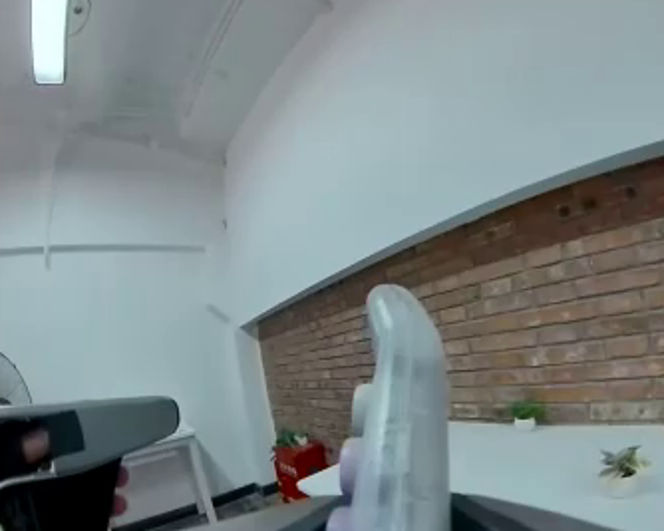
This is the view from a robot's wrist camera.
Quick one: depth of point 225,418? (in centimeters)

218.7 centimeters.

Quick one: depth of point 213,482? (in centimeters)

195.9 centimeters.

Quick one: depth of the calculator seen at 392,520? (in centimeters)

6.0 centimeters.

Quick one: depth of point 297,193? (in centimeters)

166.4 centimeters.

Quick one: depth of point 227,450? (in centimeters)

210.3 centimeters.

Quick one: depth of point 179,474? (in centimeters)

182.0 centimeters.

